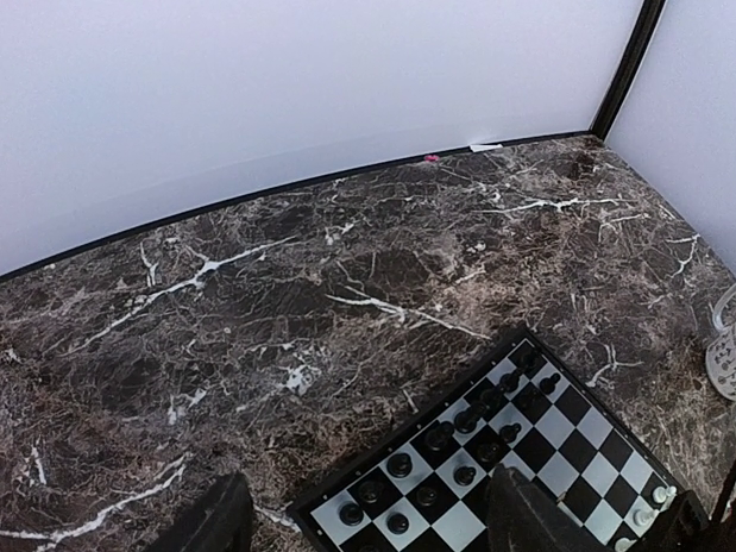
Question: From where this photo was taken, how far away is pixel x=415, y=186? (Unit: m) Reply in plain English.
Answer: Approximately 0.532 m.

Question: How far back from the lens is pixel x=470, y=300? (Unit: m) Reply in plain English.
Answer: I'd estimate 0.423 m.

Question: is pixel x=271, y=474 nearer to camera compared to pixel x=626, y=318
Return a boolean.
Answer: true

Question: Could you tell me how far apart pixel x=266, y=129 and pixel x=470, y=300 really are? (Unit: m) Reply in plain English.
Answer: 0.309 m or so.

